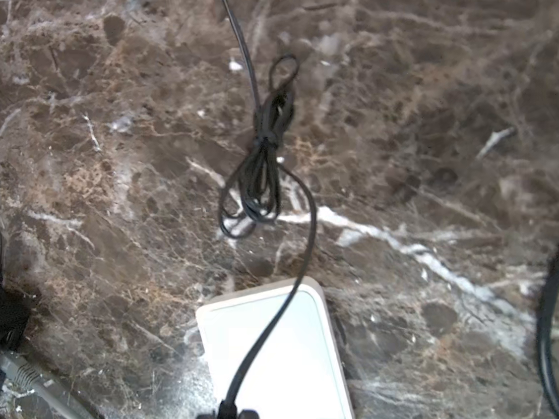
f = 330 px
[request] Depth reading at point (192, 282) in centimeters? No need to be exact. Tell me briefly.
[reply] The photo places point (192, 282) at a depth of 20 centimeters.
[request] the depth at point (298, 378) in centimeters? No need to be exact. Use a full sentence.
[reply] As far as I can tell, point (298, 378) is 17 centimeters from the camera.
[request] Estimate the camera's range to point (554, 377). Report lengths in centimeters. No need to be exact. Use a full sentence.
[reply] From where the picture was taken, point (554, 377) is about 17 centimeters away.
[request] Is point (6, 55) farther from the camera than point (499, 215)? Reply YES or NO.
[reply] YES
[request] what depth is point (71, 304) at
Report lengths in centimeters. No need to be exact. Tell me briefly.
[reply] The camera sees point (71, 304) at a depth of 22 centimeters.
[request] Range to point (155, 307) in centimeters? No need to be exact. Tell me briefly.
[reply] Point (155, 307) lies at roughly 21 centimeters from the camera.
